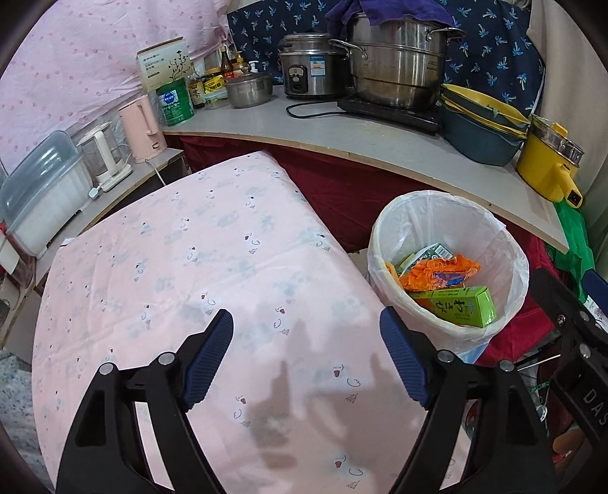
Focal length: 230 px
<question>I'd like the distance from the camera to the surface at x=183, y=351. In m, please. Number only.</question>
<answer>0.07</answer>
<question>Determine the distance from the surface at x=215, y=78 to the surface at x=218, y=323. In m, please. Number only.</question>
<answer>1.15</answer>
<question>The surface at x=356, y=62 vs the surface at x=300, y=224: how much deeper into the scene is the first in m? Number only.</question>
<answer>0.12</answer>
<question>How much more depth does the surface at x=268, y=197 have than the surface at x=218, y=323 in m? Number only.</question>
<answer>0.29</answer>
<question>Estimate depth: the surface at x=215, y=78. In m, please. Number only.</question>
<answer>0.82</answer>
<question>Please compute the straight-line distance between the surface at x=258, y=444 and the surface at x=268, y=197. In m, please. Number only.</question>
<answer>0.35</answer>
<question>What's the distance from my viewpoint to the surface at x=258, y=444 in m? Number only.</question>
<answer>0.15</answer>
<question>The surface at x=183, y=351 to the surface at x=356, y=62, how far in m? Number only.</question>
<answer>0.66</answer>
